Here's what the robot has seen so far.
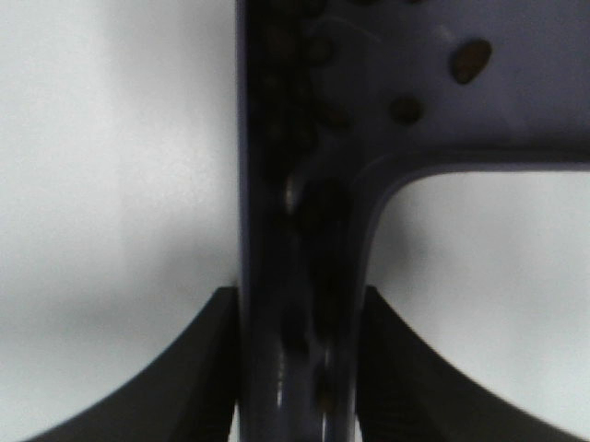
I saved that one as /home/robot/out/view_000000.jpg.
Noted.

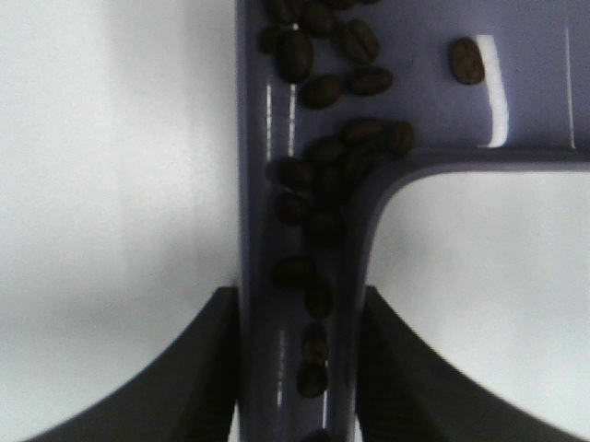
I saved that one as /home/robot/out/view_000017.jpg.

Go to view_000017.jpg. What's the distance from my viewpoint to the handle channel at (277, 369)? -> Around 0.125 m
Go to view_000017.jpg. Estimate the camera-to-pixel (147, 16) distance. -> Around 0.107 m
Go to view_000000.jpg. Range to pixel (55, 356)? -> Around 0.121 m
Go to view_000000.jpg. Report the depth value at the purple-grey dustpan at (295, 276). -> Around 0.121 m
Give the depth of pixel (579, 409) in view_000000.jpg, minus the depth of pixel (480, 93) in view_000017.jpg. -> 0.020 m
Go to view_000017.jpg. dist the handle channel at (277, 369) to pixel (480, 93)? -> Around 0.091 m
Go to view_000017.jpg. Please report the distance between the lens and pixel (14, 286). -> Around 0.117 m
